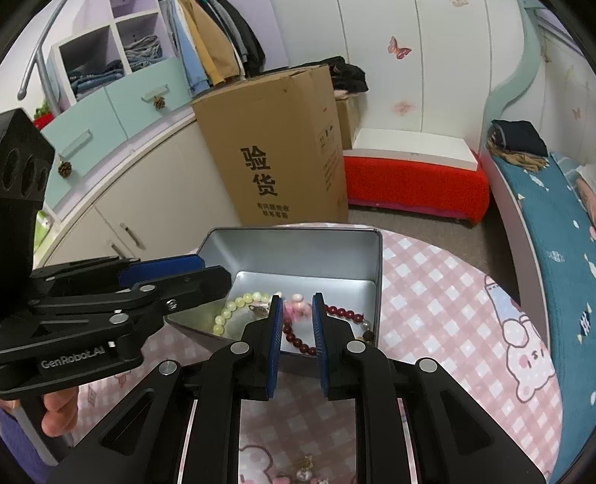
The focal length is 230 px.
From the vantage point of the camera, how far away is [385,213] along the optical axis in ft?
4.152

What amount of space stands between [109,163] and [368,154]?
43.91 inches

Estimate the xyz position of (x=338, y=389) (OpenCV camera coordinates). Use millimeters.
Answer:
(14, 49, 65)

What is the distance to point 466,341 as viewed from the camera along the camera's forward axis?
14.4cm

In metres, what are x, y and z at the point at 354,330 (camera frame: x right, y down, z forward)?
(0.046, 0.072, 0.177)

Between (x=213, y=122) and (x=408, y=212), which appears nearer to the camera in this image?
(x=213, y=122)

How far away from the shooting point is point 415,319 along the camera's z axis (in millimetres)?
172

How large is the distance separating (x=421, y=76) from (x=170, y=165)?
127.7 centimetres

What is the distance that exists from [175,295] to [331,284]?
0.497ft

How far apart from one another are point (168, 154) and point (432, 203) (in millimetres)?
1212

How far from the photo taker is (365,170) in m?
1.075

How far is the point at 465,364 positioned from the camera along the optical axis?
13.2cm

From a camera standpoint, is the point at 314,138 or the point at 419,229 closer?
the point at 314,138

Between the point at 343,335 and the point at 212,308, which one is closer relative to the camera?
the point at 343,335

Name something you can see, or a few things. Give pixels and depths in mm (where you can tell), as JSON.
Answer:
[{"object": "pale green bead bracelet", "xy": [238, 304]}, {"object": "silver metal tin", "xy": [299, 250], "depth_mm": 195}, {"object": "dark red bead bracelet", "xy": [336, 312]}]

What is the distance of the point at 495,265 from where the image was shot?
860 millimetres

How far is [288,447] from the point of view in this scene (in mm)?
122

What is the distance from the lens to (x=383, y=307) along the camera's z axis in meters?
0.187
